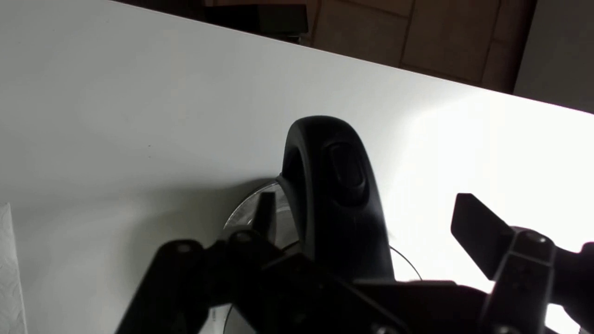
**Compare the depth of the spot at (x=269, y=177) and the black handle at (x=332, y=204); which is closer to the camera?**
Going with the black handle at (x=332, y=204).

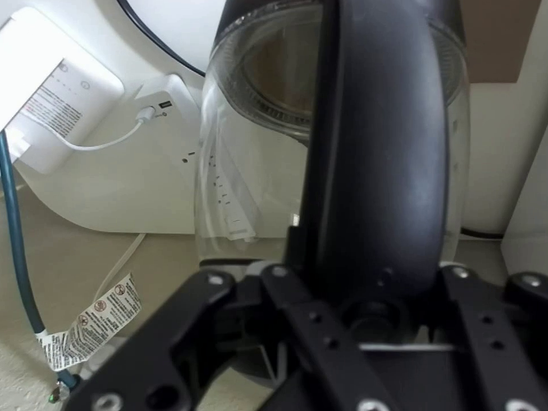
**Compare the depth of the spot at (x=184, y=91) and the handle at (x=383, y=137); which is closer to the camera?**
Going with the handle at (x=383, y=137).

